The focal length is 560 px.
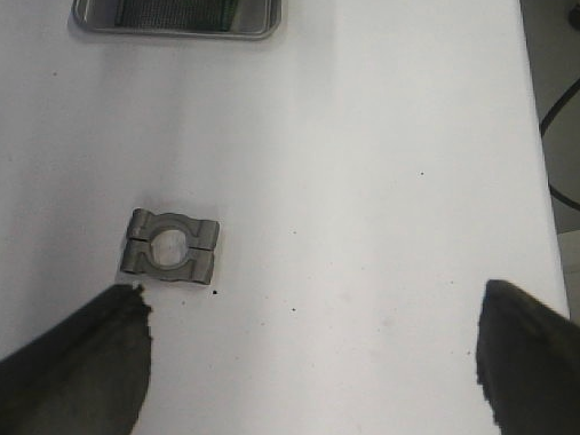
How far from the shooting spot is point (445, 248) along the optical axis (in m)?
0.347

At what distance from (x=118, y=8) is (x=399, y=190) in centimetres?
23.8

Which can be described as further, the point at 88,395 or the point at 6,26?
the point at 6,26

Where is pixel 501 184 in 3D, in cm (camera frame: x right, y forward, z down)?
(13.7, 36.0, -2.1)

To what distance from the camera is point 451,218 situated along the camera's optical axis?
353 millimetres

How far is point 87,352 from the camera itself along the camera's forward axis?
0.282 ft

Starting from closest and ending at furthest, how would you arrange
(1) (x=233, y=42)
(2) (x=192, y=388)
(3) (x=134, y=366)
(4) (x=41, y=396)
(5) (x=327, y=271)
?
(4) (x=41, y=396) < (3) (x=134, y=366) < (2) (x=192, y=388) < (5) (x=327, y=271) < (1) (x=233, y=42)

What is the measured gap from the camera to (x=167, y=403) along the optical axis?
31.9 cm

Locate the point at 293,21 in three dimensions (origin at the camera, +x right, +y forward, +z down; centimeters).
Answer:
(0.2, 40.3, -14.3)

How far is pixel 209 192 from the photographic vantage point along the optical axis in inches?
14.15

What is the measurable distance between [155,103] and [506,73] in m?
0.245

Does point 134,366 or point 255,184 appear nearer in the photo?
point 134,366

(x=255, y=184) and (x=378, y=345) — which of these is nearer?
(x=378, y=345)

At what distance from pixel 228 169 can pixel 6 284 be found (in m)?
0.147

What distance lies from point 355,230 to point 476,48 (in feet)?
0.542

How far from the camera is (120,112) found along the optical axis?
0.378 metres

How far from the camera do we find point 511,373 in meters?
0.097

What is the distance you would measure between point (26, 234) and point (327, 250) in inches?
7.24

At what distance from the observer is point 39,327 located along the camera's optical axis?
33.3 centimetres

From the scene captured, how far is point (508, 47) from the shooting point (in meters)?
0.395

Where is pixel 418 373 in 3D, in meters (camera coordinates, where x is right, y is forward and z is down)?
(0.073, 0.323, 0.089)

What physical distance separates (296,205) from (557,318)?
0.268m

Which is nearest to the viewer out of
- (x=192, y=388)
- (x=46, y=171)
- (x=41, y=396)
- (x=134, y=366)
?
(x=41, y=396)
